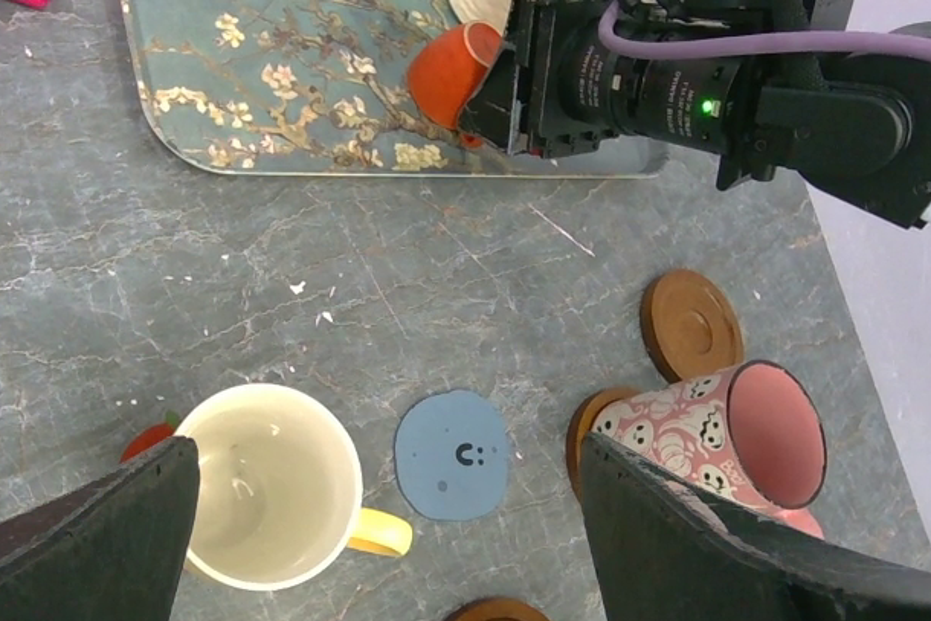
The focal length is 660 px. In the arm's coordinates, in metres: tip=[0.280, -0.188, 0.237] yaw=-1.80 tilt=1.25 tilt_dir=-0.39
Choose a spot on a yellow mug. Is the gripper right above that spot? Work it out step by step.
Yellow mug: pixel (281, 518)
Spot straight below the gripper: (200, 532)
Error right in the image ≈ 0.036 m
Error up in the image ≈ 0.006 m
Image right, in the arm's axes = (cos(yaw), sin(yaw)) = (cos(-1.80), sin(-1.80)) = (-0.227, -0.974)
Image up, in the arm's axes = (-sin(yaw), cos(yaw)) = (0.974, -0.227)
Move = error right × image right + error up × image up = 0.036 × (-0.227, -0.974) + 0.006 × (0.974, -0.227) = (-0.002, -0.036) m
Goal = tip + move = (0.280, -0.188) + (-0.002, -0.036) = (0.278, -0.224) m
Length of the move = √((-0.002)² + (-0.036)²) = 0.036 m
Lined up (within 0.02 m)? 0.036 ≥ 0.02, so no
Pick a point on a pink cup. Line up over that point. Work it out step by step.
Pink cup: pixel (727, 427)
Spot straight below the gripper: (200, 532)
Error right in the image ≈ 0.254 m
Error up in the image ≈ 0.053 m
Image right, in the arm's axes = (cos(yaw), sin(yaw)) = (cos(-1.80), sin(-1.80)) = (-0.227, -0.974)
Image up, in the arm's axes = (-sin(yaw), cos(yaw)) = (0.974, -0.227)
Move = error right × image right + error up × image up = 0.254 × (-0.227, -0.974) + 0.053 × (0.974, -0.227) = (-0.006, -0.259) m
Goal = tip + move = (0.280, -0.188) + (-0.006, -0.259) = (0.274, -0.447) m
Length of the move = √((-0.006)² + (-0.259)²) = 0.259 m
Lined up before moving (within 0.02 m)? 0.259 ≥ 0.02, so no
